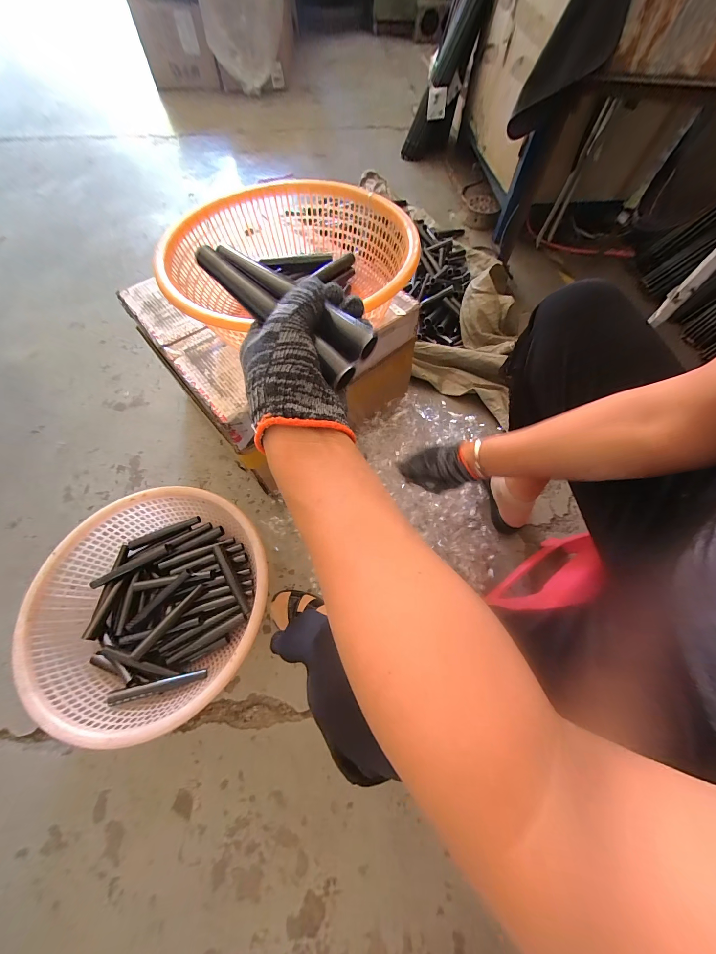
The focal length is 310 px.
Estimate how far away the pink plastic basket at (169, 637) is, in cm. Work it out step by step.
Opposite edges: (144, 490), (142, 743)
Actual size ≈ 48.5 cm
Size in the image = √((144 - 142)² + (743 - 490)²) = 253 px
Distance = focal length · actual size / size in the image = 310 · 48.5 / 253 = 59.4 cm
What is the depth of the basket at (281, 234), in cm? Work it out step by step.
Opposite edges: (154, 278), (419, 239)
Actual size ≈ 47.6 cm
Size in the image = √((419 - 154)² + (278 - 239)²) = 268 px
Distance = focal length · actual size / size in the image = 310 · 47.6 / 268 = 55.1 cm
